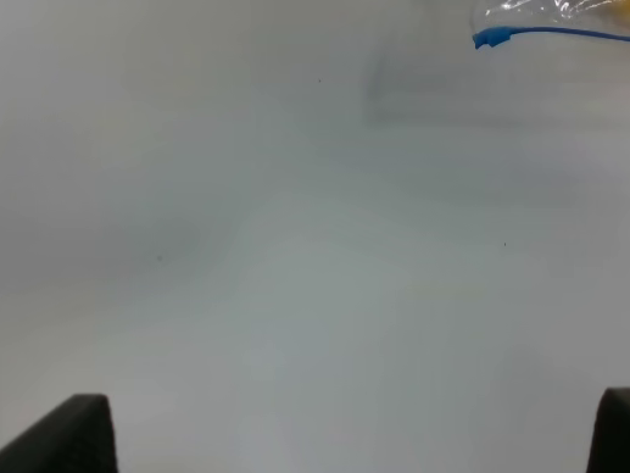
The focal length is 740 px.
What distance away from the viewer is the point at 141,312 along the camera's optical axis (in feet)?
1.170

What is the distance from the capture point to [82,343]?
34.8 centimetres

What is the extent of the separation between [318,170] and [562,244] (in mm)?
134

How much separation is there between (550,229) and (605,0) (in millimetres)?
182

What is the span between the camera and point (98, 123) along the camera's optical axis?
421 mm

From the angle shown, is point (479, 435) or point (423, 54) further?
point (423, 54)

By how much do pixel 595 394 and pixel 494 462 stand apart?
0.190 ft

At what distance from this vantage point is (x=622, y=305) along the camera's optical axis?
0.360m

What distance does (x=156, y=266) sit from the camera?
37.1cm

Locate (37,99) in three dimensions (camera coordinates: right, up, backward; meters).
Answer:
(-0.157, 0.078, -0.431)

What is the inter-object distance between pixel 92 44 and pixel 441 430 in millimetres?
306

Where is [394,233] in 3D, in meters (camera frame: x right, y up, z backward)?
(0.041, 0.002, -0.383)

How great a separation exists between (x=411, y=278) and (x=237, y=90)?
156 millimetres

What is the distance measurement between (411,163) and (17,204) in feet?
0.685

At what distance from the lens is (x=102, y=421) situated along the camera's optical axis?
0.363 ft

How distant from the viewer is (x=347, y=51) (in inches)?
17.85

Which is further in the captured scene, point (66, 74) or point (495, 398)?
point (66, 74)

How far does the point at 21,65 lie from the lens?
1.463 feet

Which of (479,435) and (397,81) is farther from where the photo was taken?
(397,81)

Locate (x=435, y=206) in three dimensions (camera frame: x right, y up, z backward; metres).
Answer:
(0.064, 0.016, -0.392)

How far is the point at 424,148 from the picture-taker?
0.414m
